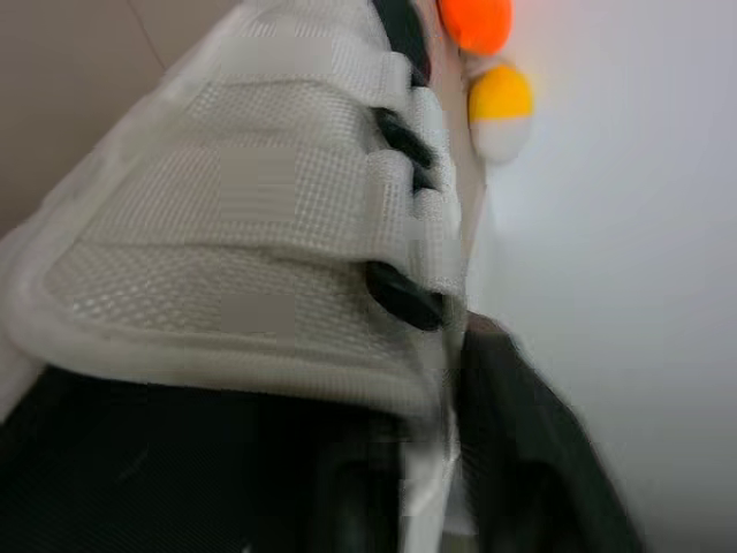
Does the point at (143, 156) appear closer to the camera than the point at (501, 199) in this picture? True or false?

True.

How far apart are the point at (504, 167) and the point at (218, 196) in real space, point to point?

Around 0.492 meters.

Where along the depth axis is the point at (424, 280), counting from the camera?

Around 0.067 meters.

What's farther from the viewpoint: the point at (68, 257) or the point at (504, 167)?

The point at (504, 167).

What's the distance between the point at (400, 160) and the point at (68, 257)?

Around 0.053 meters.

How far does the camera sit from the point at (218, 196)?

Around 0.067 meters.

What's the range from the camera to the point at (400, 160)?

Around 0.079 meters.

